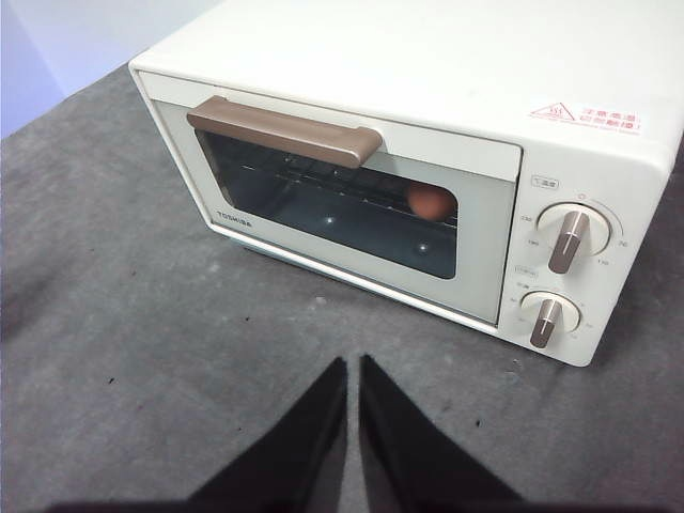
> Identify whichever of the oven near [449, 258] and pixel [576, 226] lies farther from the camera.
the oven near [449, 258]
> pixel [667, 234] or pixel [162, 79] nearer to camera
pixel [162, 79]
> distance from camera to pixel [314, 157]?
28.8 centimetres
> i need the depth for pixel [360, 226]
46.5 centimetres
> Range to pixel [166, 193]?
58.7 centimetres
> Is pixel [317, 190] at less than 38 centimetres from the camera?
no
